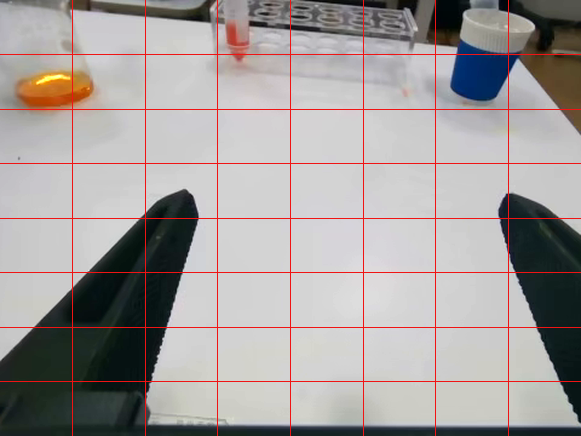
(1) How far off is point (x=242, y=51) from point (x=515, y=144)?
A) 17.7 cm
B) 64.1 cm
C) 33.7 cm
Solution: C
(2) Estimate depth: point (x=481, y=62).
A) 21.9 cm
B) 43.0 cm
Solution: B
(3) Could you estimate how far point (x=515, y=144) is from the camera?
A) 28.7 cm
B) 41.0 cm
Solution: B
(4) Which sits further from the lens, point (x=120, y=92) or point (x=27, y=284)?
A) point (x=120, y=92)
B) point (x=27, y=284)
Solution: A
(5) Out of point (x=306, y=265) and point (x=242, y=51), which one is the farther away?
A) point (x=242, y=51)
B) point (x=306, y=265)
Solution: A
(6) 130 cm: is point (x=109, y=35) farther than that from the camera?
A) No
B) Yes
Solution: A
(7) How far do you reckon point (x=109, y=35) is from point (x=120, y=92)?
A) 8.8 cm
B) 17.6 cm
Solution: B
